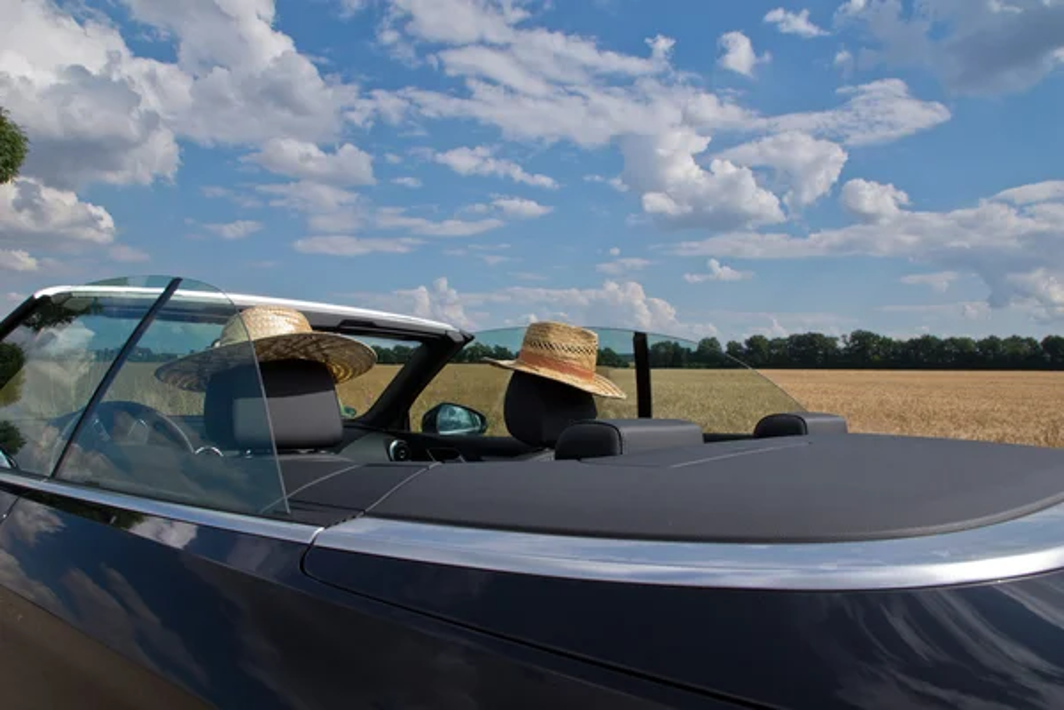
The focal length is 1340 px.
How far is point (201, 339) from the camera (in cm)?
265.4
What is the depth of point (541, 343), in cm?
376.9
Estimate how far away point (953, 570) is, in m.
1.797
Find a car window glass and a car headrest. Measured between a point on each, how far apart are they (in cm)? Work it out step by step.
Car window glass: pixel (183, 416), depth ≈ 262.5 cm
Car headrest: pixel (625, 437), depth ≈ 243.4 cm
Difference across the image ≈ 85.3 cm
Depth difference = 262.5 - 243.4 = 19.1 cm
Distance = √(difference across the image² + depth difference²) = √(85.3² + 19.1²) = 87.4 cm
